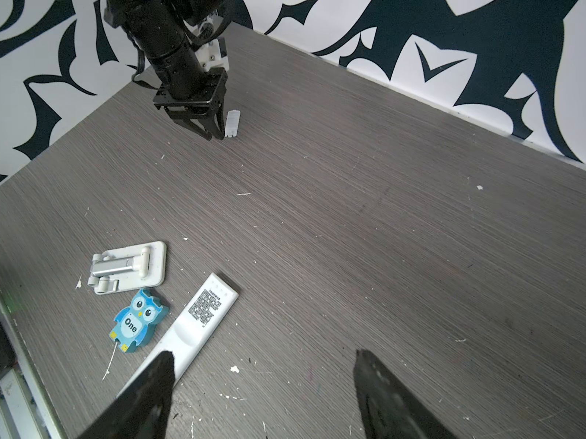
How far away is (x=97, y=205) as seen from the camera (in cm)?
41.2

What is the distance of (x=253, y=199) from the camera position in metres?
0.404

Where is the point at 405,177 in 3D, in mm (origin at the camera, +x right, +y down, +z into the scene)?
(173, -61, 411)

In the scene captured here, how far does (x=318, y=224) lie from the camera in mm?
382

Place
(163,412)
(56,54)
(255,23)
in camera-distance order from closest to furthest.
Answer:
(163,412) < (56,54) < (255,23)

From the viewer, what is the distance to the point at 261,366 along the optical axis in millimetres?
303

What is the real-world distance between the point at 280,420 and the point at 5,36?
2.510 ft

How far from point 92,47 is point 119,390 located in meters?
0.664

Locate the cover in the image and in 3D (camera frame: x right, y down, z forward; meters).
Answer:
(233, 123), at (-0.121, -0.176, 0.476)

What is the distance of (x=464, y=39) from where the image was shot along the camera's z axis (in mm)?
414

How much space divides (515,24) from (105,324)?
0.691 metres

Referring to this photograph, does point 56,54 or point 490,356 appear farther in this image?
point 56,54

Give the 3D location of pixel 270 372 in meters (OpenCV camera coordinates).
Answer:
(-0.030, 0.177, 0.300)

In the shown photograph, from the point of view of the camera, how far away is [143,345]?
0.310 meters

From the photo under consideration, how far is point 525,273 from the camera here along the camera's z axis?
1.133ft

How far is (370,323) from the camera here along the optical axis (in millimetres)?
322

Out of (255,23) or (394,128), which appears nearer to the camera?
(394,128)

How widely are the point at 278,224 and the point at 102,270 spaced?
0.270 m
